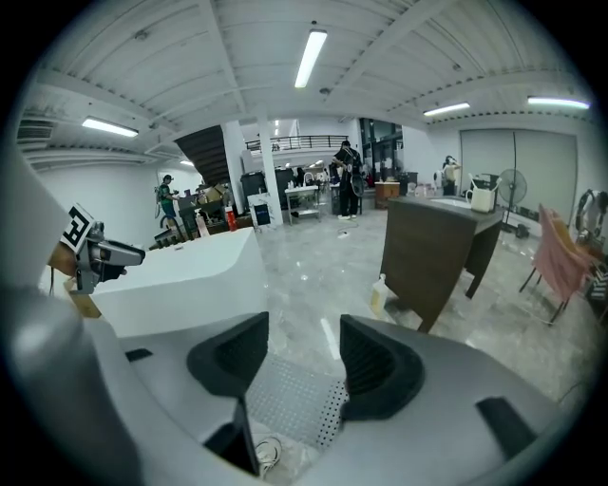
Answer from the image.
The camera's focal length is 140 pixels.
Input: The point at (290,282) is less than 3 meters from camera, true? Reply YES or NO.
Output: YES
Input: I'd like the distance from the camera to the point at (284,258). Measure in meters. Just the number.
Output: 1.82
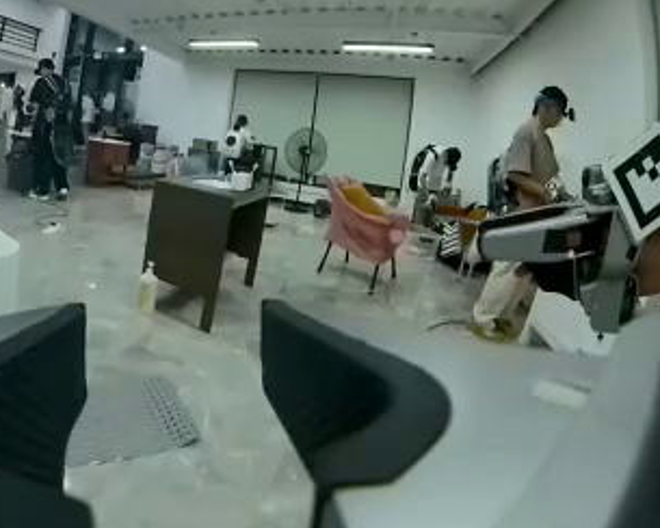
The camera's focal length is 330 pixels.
Input: The point at (98,7) is less than 1 meter from camera, true? Reply YES or NO.
Output: NO
Input: I'd like the distance from the camera to the point at (217,85). Measure in meters. Just the number.
Output: 4.54
